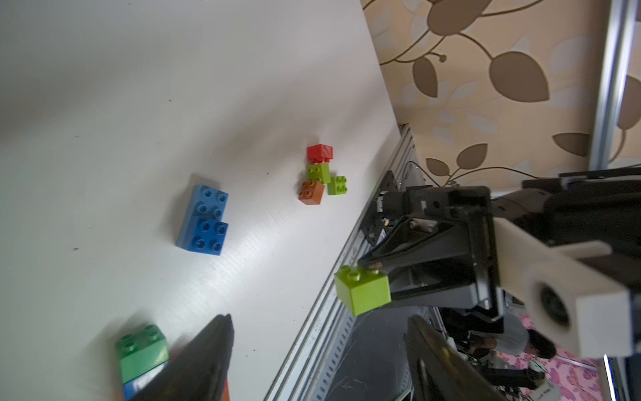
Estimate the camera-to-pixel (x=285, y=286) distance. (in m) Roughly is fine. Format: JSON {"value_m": 0.34}
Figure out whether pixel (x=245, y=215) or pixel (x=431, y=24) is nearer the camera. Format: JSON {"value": "pixel (x=245, y=215)"}
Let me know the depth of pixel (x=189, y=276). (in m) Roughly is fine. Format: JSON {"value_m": 0.24}
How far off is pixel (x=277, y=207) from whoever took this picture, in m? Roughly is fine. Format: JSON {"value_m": 0.33}
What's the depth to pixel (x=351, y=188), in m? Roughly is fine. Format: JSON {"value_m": 0.47}
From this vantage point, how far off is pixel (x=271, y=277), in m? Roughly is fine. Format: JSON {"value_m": 0.32}
